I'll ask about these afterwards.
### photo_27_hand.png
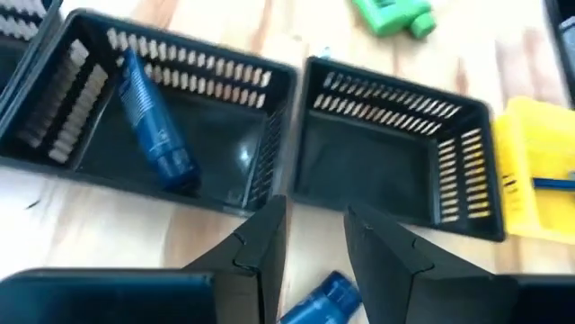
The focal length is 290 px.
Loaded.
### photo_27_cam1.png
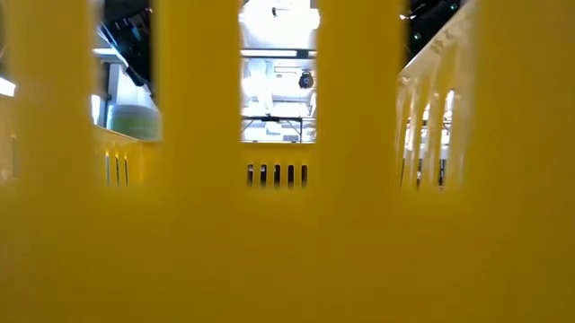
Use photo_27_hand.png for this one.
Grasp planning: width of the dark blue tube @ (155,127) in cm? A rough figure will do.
3
